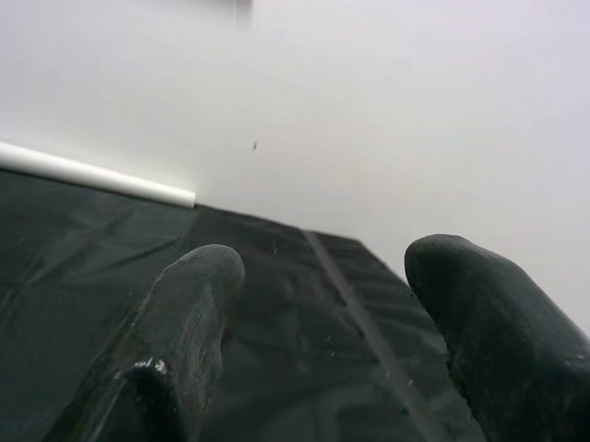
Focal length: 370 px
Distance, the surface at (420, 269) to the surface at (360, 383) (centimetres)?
Around 19.2 centimetres
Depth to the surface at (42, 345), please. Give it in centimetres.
Around 20.5 centimetres
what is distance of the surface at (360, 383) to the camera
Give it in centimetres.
Around 25.7 centimetres
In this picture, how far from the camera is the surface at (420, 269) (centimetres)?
Around 9.7 centimetres
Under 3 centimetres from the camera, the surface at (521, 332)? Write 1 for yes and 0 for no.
0
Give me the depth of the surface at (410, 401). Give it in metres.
Around 0.255 metres
